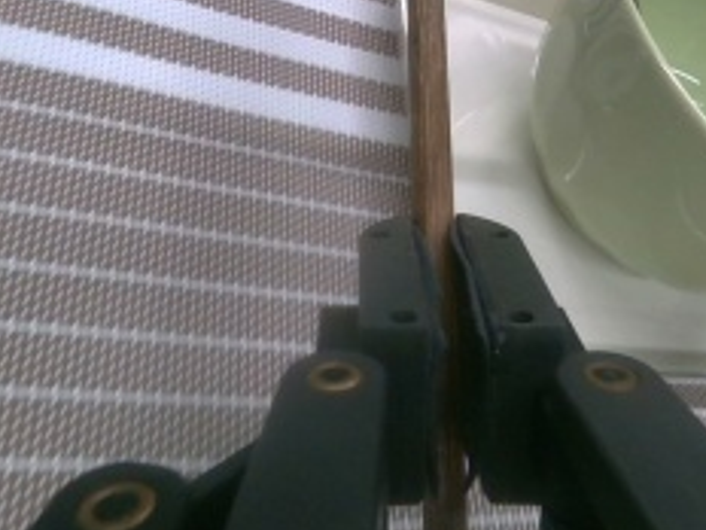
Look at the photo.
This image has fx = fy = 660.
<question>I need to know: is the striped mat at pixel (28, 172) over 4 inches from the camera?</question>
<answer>yes</answer>
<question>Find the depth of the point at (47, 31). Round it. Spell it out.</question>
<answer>six inches</answer>
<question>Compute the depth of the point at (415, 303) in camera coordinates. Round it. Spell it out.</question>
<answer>three inches</answer>
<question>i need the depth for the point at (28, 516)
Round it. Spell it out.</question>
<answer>five inches</answer>
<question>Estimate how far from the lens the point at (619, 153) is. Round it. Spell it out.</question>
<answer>six inches</answer>
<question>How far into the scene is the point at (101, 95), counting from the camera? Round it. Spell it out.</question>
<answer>six inches</answer>
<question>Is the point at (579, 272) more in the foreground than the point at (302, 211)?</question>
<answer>no</answer>
